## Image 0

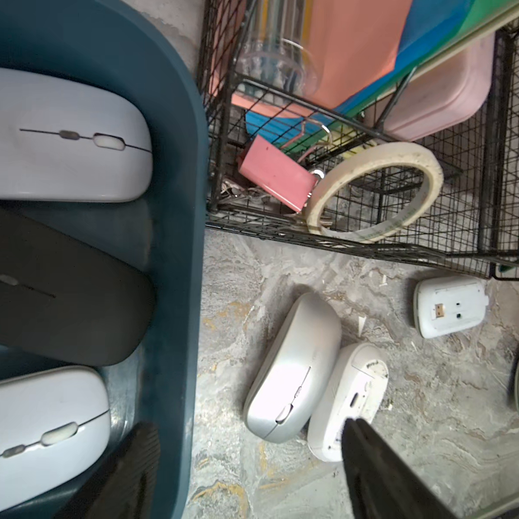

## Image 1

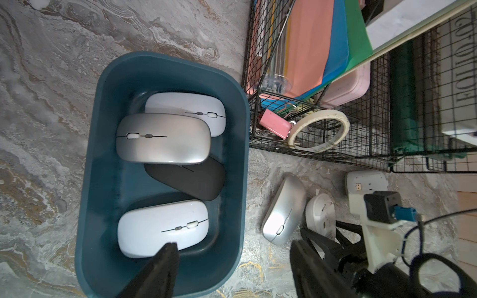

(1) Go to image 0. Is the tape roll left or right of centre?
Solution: right
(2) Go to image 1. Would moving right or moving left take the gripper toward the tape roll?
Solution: right
